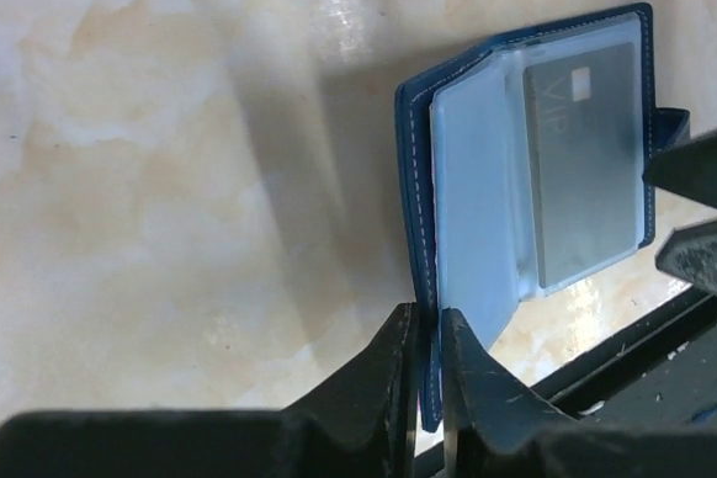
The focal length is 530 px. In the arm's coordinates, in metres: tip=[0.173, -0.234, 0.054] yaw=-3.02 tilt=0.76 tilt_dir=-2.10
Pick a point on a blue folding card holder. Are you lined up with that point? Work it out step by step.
Blue folding card holder: at (531, 122)
Going straight down, the gripper lands at: (366, 278)
Offset right in the image ≈ 0.055 m
Offset up in the image ≈ 0.052 m
Image right, in the arm's axes = (cos(yaw), sin(yaw)) = (cos(-3.02), sin(-3.02)) = (-0.993, -0.121)
Image up, in the arm's axes = (-sin(yaw), cos(yaw)) = (0.121, -0.993)
Move = offset right × image right + offset up × image up = 0.055 × (-0.993, -0.121) + 0.052 × (0.121, -0.993) = (-0.048, -0.058) m
Goal = tip + move = (0.173, -0.234) + (-0.048, -0.058) = (0.125, -0.292) m
Distance to move = √((-0.048)² + (-0.058)²) = 0.075 m
Lined up (within 0.02 m)? 0.075 ≥ 0.02, so no
